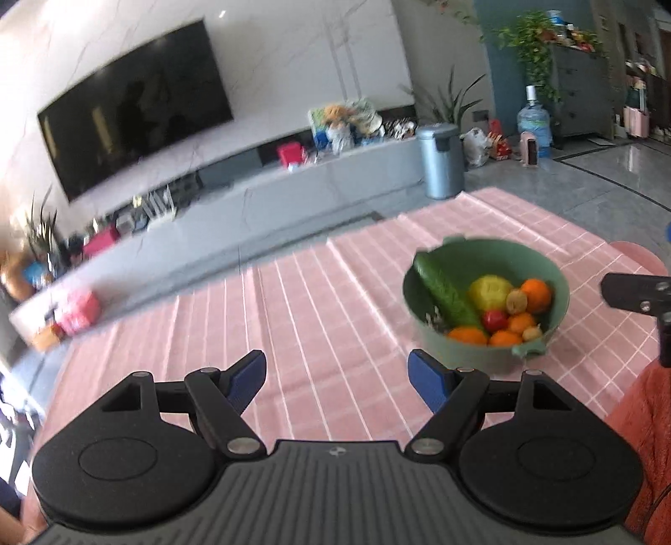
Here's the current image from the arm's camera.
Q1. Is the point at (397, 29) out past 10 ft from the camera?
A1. No

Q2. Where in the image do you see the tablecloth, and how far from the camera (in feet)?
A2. (314, 302), 1.6 ft

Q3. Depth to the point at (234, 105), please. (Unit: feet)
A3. It's about 5.0 ft away.

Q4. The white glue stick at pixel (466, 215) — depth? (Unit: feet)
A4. This image doesn't seem to have a white glue stick in it.

